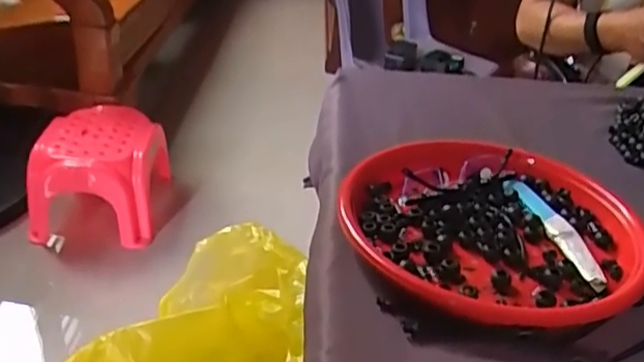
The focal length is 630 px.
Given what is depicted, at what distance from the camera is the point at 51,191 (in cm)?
132.5

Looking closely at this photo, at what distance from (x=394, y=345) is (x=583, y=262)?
189mm

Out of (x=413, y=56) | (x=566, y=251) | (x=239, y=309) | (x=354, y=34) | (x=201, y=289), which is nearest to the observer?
(x=566, y=251)

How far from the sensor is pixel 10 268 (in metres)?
1.372

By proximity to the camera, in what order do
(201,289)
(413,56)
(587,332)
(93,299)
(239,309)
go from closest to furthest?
1. (587,332)
2. (239,309)
3. (201,289)
4. (93,299)
5. (413,56)

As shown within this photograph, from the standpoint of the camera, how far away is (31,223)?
135.0cm

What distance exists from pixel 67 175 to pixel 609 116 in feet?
3.254

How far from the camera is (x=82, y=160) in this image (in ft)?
4.185

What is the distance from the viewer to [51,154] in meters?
1.281

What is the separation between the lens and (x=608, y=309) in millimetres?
459

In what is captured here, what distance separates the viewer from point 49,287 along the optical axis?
4.601 ft

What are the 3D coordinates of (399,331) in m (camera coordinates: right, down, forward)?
(0.055, 0.108, 0.451)

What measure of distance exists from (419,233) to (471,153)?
0.136m

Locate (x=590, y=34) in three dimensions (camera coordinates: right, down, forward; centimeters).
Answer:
(44.7, -24.4, 105.1)

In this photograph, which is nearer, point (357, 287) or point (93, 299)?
point (357, 287)

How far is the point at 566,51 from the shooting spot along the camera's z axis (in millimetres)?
1216

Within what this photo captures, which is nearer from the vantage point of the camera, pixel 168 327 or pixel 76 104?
pixel 168 327

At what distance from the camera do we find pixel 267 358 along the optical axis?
62.9 centimetres

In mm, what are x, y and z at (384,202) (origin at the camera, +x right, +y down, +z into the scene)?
(58, 20, 583)

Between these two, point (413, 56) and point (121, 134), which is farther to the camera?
point (413, 56)

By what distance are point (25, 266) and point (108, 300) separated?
7.46 inches

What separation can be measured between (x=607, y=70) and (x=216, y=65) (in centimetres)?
171.8

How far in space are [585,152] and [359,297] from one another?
1.425 feet
